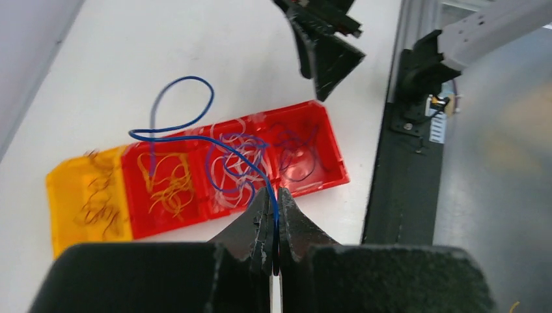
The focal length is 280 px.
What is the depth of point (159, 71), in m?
0.591
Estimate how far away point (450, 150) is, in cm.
58.2
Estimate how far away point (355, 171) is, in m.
0.561
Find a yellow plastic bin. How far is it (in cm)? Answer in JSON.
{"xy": [85, 182], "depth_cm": 52.4}
